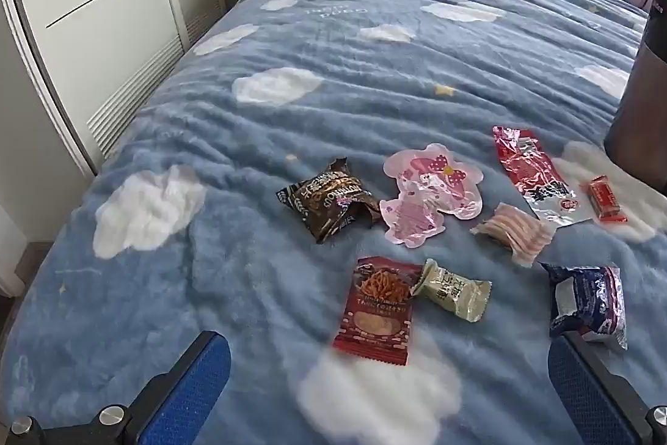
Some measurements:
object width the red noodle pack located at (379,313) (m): 0.052
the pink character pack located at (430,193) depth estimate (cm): 36.0
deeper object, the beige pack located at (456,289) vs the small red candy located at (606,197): small red candy
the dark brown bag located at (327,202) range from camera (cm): 33.5
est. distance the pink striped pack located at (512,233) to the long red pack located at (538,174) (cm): 9.9
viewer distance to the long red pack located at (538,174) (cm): 37.2
